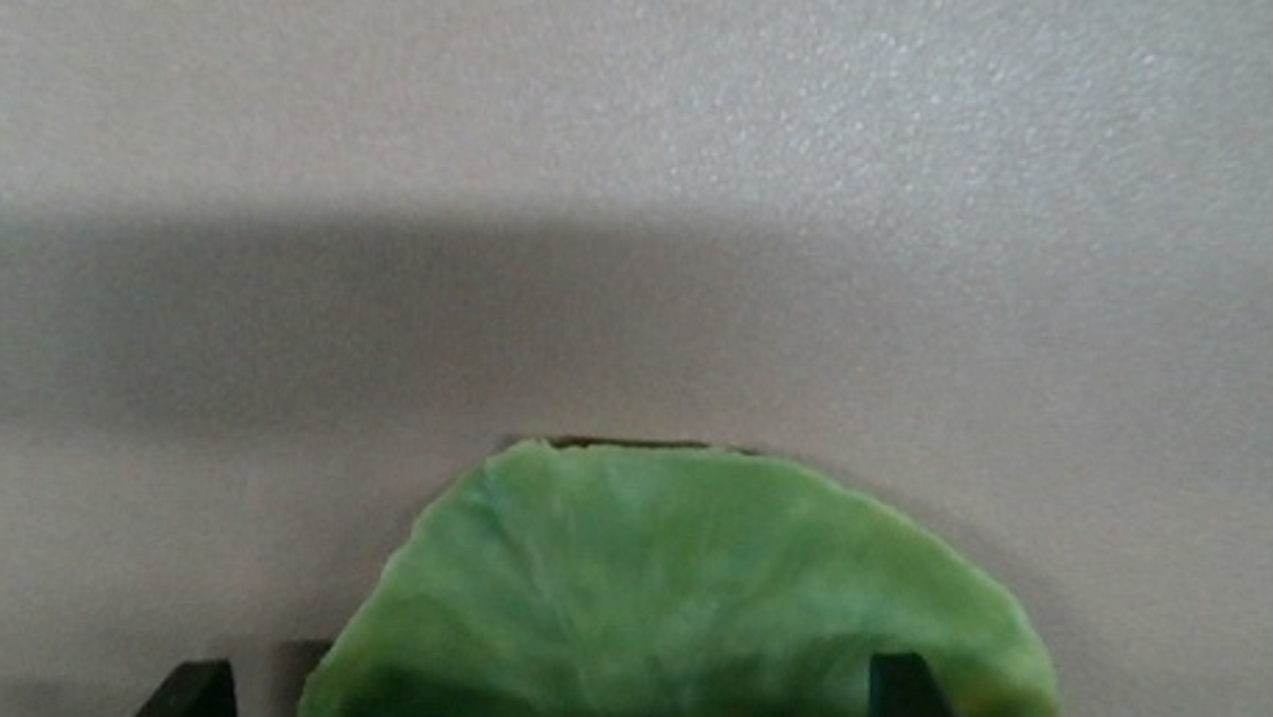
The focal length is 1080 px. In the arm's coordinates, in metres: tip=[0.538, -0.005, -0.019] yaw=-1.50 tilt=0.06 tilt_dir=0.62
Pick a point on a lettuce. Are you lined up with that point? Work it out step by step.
Lettuce: at (649, 712)
Where the gripper would land: (555, 673)
Offset right in the image ≈ 0.014 m
Offset up in the image ≈ 0.005 m, after correcting for the viewing angle (in raw pixels, the point is below the landing spot)
Image right, in the arm's axes = (cos(yaw), sin(yaw)) = (cos(-1.50), sin(-1.50)) = (0.071, -0.997)
Image up, in the arm's axes = (-sin(yaw), cos(yaw)) = (0.997, 0.071)
Move = offset right · image right + offset up · image up = 0.014 · (0.071, -0.997) + 0.005 · (0.997, 0.071) = (0.006, -0.014) m
New position = tip + move = (0.538, -0.005) + (0.006, -0.014) = (0.544, -0.019) m
Length of the move = √(0.006² + (-0.014)²) = 0.015 m
Lined up (within 0.02 m)? 0.015 < 0.02, so yes
